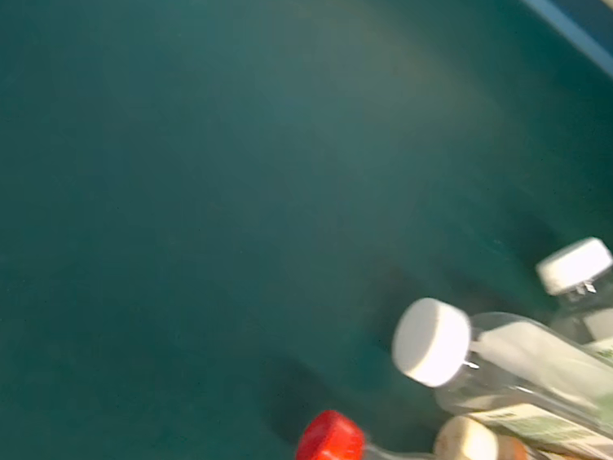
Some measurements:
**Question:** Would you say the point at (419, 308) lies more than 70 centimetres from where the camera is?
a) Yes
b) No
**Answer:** b) No

